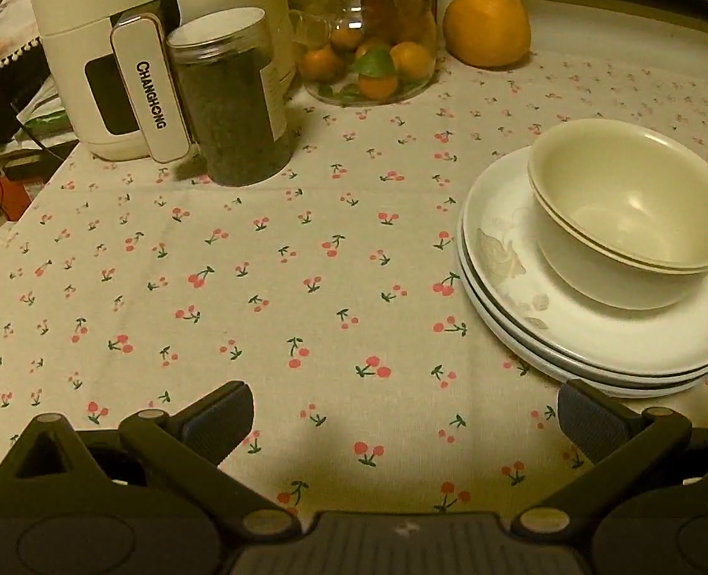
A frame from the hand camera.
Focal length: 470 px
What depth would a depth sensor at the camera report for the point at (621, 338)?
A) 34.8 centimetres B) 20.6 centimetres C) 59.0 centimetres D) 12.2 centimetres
B

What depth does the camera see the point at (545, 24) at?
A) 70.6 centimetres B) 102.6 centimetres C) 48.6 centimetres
C

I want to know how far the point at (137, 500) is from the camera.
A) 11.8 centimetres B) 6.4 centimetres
B

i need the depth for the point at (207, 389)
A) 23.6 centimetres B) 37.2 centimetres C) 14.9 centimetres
A

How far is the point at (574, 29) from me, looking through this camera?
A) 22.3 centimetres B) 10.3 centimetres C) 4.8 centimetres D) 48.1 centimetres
D

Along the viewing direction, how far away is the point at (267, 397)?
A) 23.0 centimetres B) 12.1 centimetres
A

